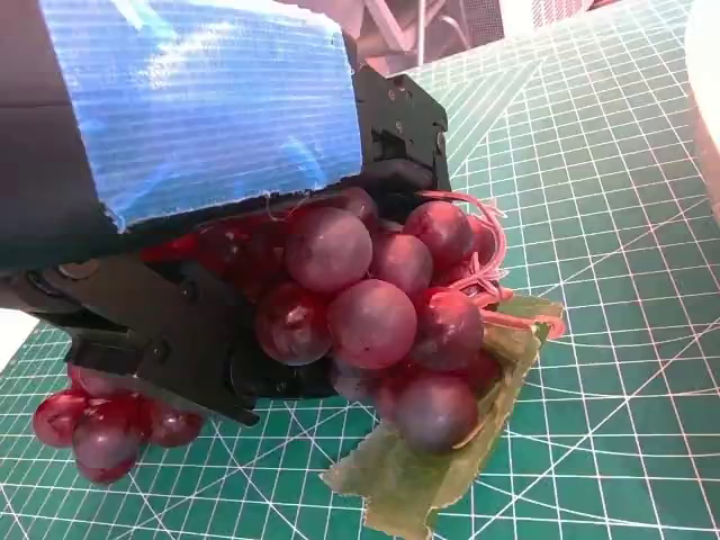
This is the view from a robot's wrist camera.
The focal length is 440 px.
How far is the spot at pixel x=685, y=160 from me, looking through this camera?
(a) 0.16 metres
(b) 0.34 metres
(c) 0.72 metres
a

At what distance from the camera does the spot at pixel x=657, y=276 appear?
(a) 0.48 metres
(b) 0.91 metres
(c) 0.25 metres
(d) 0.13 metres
d

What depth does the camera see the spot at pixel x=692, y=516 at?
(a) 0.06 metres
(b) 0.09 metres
b

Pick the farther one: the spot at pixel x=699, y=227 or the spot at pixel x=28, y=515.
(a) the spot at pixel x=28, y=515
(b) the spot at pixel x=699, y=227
a

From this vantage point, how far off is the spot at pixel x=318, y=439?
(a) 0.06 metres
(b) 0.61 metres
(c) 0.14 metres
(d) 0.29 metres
c

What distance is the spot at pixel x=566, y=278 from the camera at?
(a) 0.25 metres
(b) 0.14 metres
b

